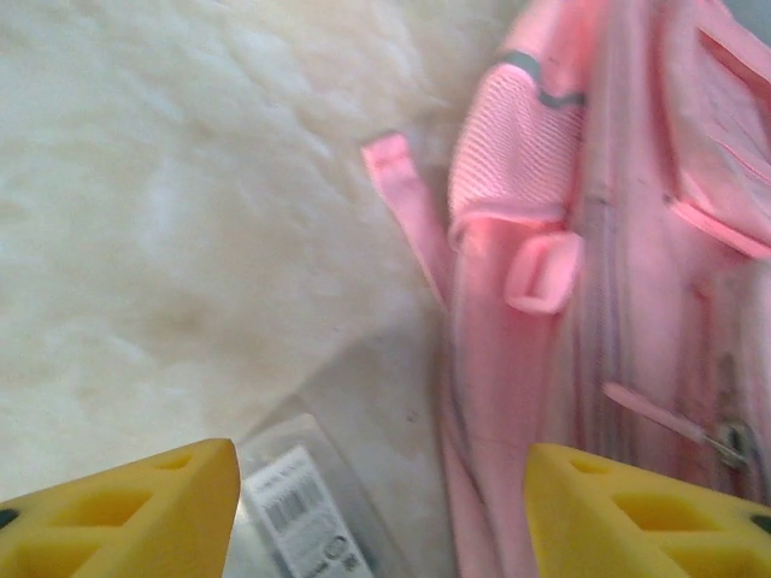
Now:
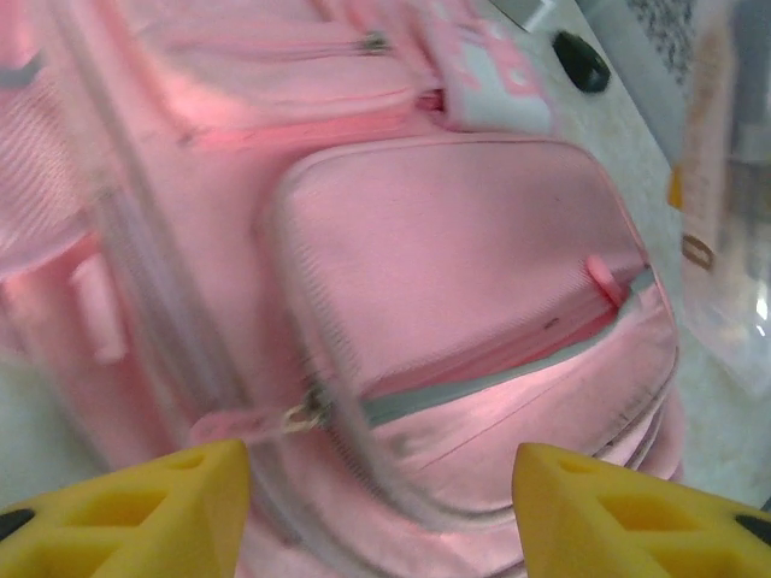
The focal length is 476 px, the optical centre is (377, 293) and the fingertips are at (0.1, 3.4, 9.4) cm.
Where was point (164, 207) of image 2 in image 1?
[630, 233]
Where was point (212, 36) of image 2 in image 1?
[726, 138]
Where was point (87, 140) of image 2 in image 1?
[603, 160]
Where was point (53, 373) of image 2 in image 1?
[464, 293]
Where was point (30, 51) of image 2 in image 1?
[570, 89]
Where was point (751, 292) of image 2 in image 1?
out of view
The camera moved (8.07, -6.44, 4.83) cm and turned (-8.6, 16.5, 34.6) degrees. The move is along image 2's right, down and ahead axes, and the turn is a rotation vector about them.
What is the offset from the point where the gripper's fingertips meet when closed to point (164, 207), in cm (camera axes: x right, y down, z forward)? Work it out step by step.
In image 1: (630, 233)
Lens distortion: small
Without the rotation = (630, 233) rotated by (8.6, -16.5, -34.6) degrees = (395, 80)
Parallax in x = 395 - 164 = 231 px
Pixels from centre = 395 - 377 = 18 px
Depth = (focal length * move right - pixels from centre * move ahead) / parallax = (476 * 8.07 - 18 * 4.83) / 231 = (3841.32 - 86.94) / 231 = 3754.38 / 231 = 16.3 cm
Right of the camera = (x - centre x) * depth / focal length = (164 - 377) * 16.3 / 476 = -7.3 cm
Down from the camera = (y - centre y) * depth / focal length = (207 - 293) * 16.3 / 476 = -2.9 cm
From the fingertips = (right, down, depth) - fingertips = (-7.3, -2.9, 16.3) - (0.1, 3.4, 9.4) = (-7.4, -6.3, 6.9) cm
If I closed now, would that point be between the fingertips? no
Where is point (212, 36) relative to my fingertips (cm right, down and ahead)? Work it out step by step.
In image 1: (726, 138)
Lens distortion: small
Without the rotation = (726, 138) rotated by (8.6, -16.5, -34.6) degrees = (419, -48)
Parallax in x = 419 - 212 = 207 px
Pixels from centre = 419 - 377 = 42 px
Depth = (focal length * move right - pixels from centre * move ahead) / parallax = (476 * 8.07 - 42 * 4.83) / 207 = (3841.32 - 202.86) / 207 = 3638.46 / 207 = 17.6 cm
Right of the camera = (x - centre x) * depth / focal length = (212 - 377) * 17.6 / 476 = -6.1 cm
Down from the camera = (y - centre y) * depth / focal length = (36 - 293) * 17.6 / 476 = -9.5 cm
From the fingertips = (right, down, depth) - fingertips = (-6.1, -9.5, 17.6) - (0.1, 3.4, 9.4) = (-6.2, -12.9, 8.2) cm
If I closed now, would that point be between the fingertips? no
